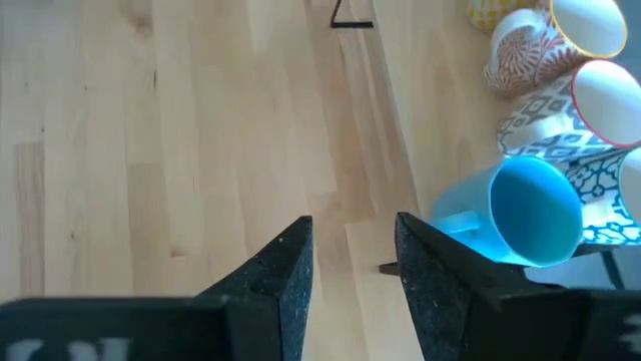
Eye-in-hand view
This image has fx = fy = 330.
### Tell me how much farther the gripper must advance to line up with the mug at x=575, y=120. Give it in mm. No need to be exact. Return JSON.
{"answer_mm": 182}

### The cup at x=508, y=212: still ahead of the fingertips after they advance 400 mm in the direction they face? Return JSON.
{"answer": false}

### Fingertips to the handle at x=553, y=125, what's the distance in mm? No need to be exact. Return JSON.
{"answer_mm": 272}

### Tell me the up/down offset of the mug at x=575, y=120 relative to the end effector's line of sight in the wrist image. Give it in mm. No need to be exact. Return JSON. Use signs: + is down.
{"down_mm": -6}

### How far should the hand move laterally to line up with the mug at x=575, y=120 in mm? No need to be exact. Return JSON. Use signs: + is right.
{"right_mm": 209}

